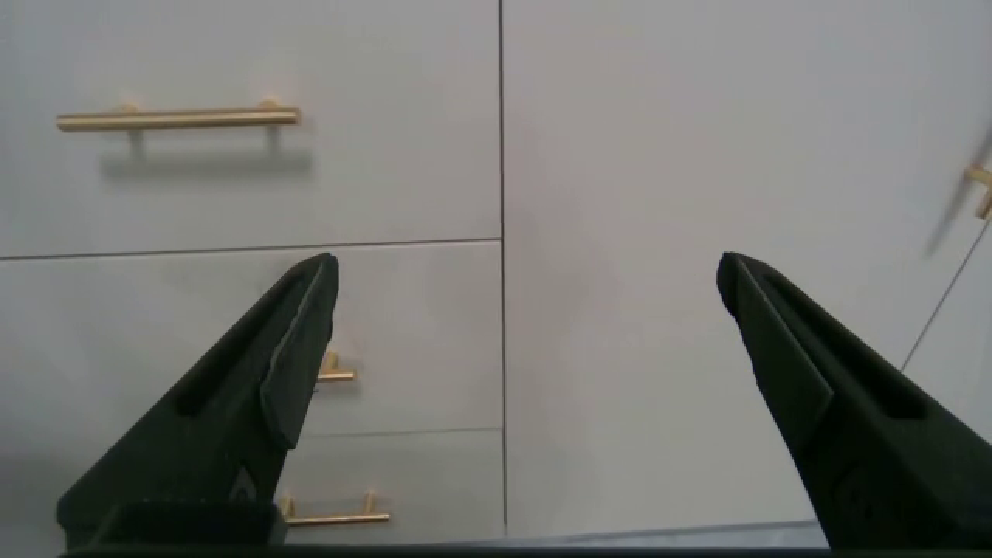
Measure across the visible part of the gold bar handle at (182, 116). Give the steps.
Real size ≈ 14.0 cm
Edge pixels: (56, 121), (299, 112)
Size in the image = √((299 − 56)² + (121 − 112)²) = 243 px
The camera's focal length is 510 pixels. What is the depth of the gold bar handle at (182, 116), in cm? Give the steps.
Depth = focal length × real size ÷ size in the image = 510 × 14.0 ÷ 243 = 29.4 cm
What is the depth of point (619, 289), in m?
0.423
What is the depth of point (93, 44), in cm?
29.0
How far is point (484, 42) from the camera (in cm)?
30.6
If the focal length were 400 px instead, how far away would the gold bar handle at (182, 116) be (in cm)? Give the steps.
Depth = focal length × real size ÷ size in the image = 400 × 14.0 ÷ 243 = 23.0 cm
